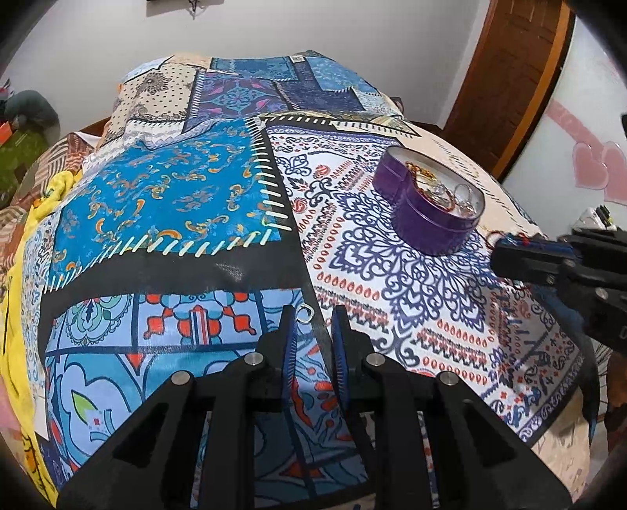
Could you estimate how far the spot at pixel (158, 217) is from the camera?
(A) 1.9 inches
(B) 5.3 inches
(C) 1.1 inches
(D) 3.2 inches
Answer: (B)
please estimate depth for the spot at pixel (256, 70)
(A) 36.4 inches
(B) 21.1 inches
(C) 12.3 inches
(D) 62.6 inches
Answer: (B)
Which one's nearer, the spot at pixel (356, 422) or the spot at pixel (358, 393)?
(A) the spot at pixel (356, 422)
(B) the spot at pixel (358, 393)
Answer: (B)
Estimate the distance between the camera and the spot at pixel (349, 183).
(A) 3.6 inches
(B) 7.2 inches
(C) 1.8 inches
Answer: (B)
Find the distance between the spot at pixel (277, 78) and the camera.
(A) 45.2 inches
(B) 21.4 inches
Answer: (B)
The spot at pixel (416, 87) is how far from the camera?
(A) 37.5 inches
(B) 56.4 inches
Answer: (B)
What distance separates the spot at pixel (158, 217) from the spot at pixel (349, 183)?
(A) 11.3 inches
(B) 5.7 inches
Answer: (B)
